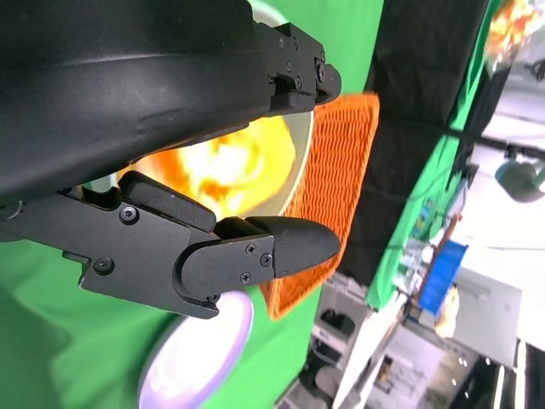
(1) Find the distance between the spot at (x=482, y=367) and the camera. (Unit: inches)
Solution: About 200.4 inches.
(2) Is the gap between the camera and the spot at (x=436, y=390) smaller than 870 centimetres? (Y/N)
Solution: Y.
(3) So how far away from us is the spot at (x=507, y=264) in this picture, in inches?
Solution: About 71.7 inches.
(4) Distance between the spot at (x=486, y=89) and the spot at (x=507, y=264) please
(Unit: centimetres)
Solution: About 123.9 centimetres.
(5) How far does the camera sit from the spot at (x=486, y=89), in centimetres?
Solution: About 100.0 centimetres.
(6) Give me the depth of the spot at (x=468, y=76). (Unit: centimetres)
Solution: About 82.3 centimetres.
